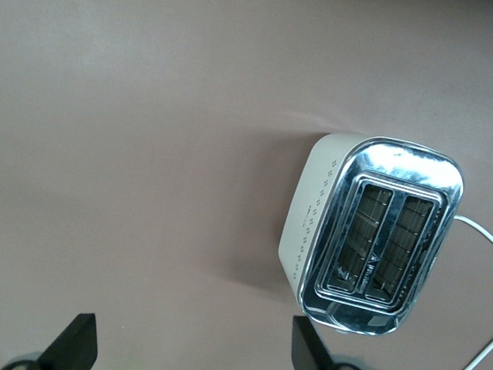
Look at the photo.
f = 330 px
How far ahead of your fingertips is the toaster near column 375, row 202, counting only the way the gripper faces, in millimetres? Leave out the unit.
252

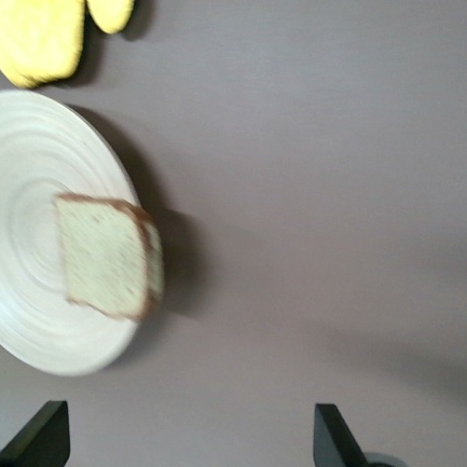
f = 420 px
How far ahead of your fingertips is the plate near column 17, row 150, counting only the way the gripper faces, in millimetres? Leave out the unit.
276

